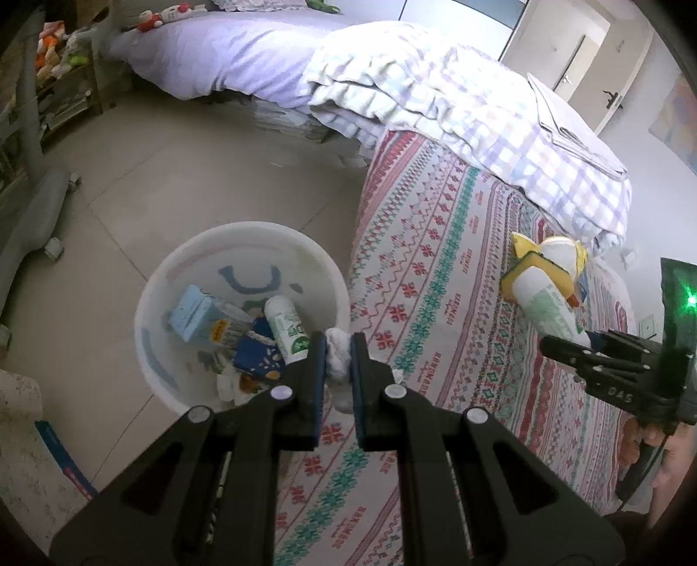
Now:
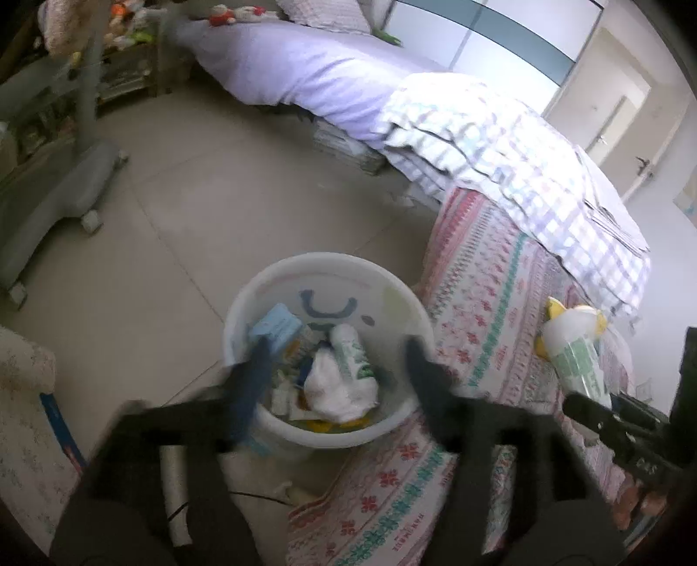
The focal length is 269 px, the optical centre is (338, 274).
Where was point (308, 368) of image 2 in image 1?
[245, 349]
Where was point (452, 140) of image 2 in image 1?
[374, 84]
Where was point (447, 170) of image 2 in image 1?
[376, 117]
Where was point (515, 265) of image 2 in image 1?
[466, 202]
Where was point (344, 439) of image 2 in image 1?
hidden
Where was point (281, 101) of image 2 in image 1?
[213, 89]
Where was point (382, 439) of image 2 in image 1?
hidden
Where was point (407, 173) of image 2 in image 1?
[342, 130]
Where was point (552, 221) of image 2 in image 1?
[504, 149]
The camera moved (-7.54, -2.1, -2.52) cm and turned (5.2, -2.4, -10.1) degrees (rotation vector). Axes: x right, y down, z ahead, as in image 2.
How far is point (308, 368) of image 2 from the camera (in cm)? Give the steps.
Match in image 1: (245, 349)
Lens distortion: too large to triangulate
Depth ≈ 30.8 cm
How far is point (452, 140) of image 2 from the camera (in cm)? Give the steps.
Match in image 1: (374, 84)
Lens distortion: too large to triangulate
Depth ≈ 39.7 cm
